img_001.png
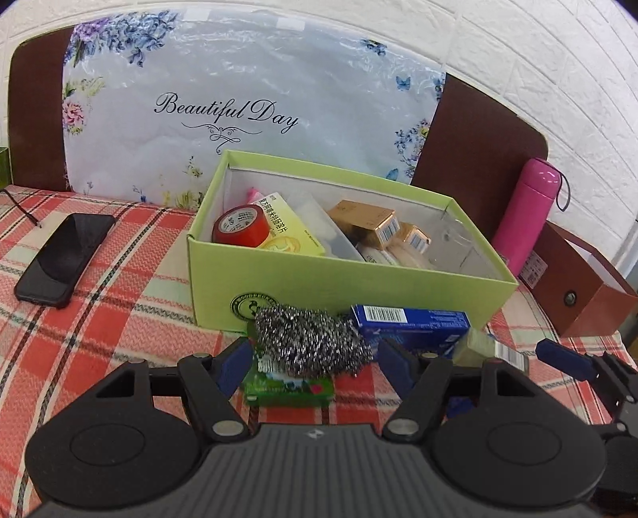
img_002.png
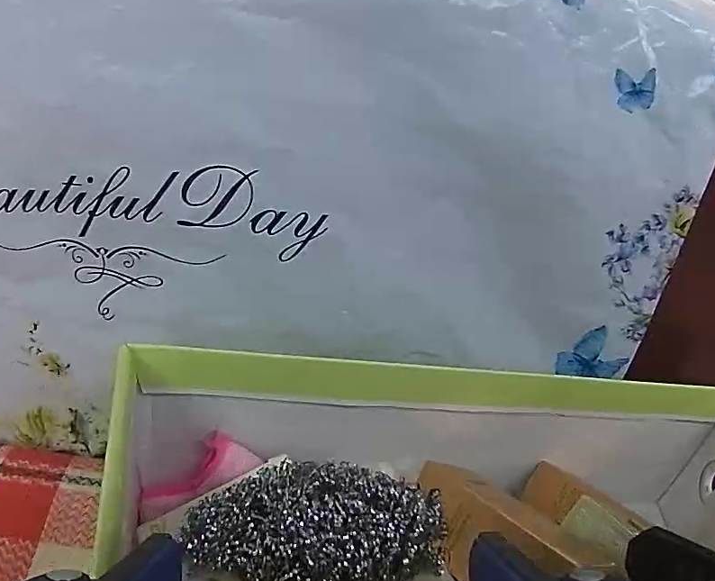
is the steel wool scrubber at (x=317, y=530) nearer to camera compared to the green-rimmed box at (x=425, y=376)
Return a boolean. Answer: True
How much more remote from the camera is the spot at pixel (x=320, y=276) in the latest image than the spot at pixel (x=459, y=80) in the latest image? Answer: Looks like 3.6 centimetres.
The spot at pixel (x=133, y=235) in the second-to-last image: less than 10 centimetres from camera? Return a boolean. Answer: False
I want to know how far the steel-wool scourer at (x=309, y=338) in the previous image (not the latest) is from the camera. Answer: 17.5 centimetres from the camera.
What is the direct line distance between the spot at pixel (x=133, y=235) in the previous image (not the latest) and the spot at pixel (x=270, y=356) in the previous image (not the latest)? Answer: 21.8 centimetres or so.
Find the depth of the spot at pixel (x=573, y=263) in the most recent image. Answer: Looks like 27.0 centimetres.
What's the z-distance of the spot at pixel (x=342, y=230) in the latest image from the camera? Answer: The spot at pixel (x=342, y=230) in the latest image sits about 25.5 centimetres away.
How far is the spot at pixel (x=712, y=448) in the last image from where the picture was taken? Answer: About 29.2 centimetres from the camera.
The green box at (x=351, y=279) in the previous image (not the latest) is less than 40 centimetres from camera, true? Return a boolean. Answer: True
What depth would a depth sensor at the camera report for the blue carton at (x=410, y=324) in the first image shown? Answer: Around 20.7 centimetres.
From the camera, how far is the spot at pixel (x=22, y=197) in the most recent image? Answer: The camera is 23.6 centimetres from the spot at pixel (x=22, y=197) in the most recent image.
